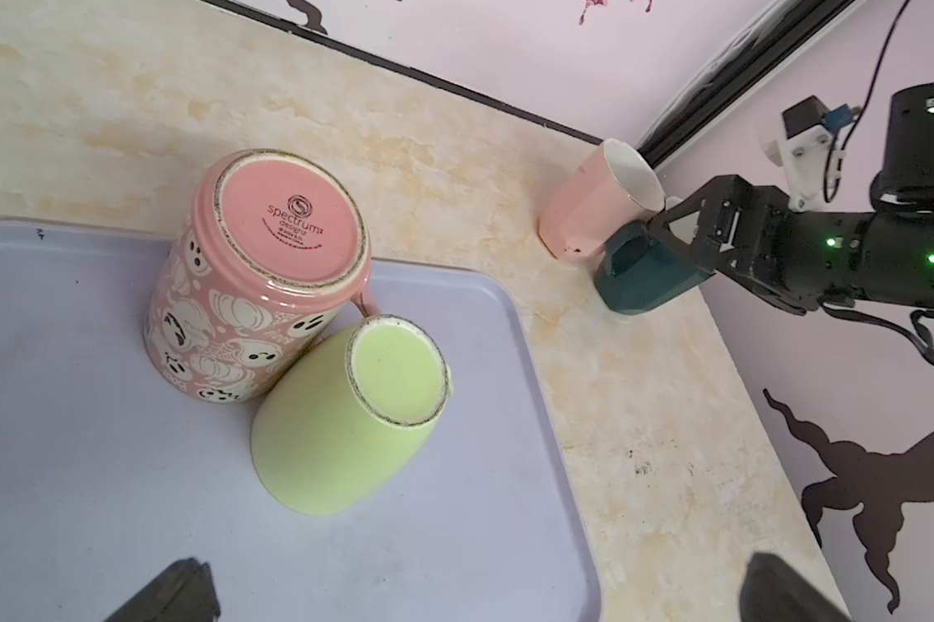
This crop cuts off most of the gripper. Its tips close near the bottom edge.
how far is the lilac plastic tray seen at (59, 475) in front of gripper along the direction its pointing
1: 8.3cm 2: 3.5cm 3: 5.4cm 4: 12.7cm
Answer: 4
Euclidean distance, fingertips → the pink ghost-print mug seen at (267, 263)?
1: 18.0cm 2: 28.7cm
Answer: 1
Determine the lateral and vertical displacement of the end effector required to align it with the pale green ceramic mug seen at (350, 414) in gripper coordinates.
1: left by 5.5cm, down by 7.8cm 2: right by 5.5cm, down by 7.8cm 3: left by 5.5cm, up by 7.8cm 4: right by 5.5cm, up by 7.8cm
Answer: 1
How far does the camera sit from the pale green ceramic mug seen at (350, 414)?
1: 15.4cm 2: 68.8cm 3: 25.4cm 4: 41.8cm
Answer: 3
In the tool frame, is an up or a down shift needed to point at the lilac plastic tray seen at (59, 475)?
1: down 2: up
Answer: 1
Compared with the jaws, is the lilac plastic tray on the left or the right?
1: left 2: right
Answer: 1
